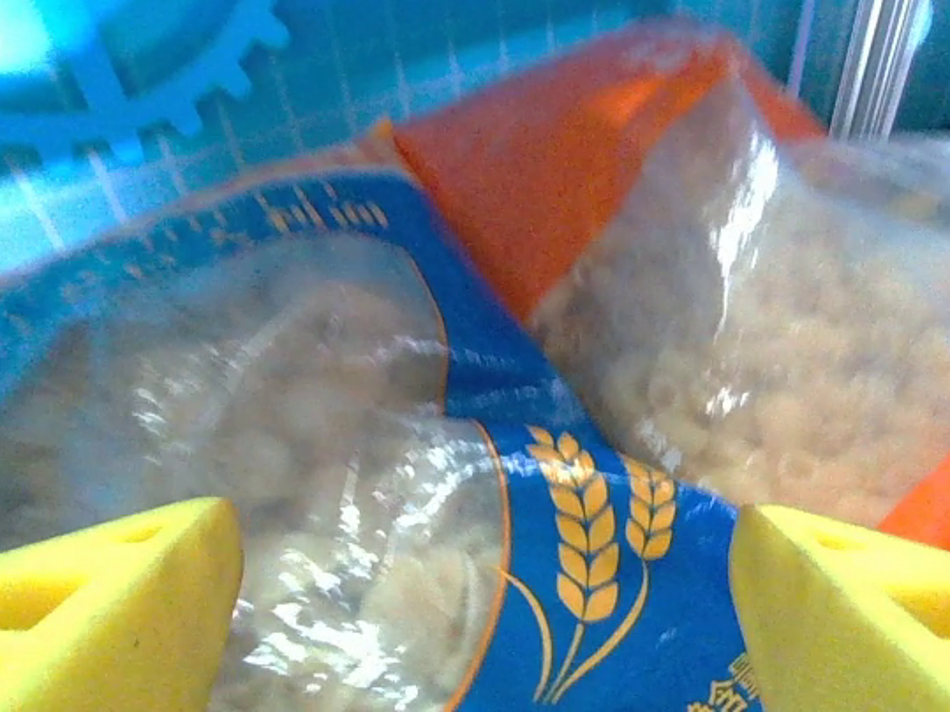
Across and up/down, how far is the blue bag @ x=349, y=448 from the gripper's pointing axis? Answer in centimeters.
2.8 centimeters to the left, 2.2 centimeters down

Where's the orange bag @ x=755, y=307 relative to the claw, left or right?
right

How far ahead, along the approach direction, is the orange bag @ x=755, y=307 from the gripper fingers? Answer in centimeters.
8.5 centimeters

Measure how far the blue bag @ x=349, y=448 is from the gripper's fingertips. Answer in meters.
0.057 meters

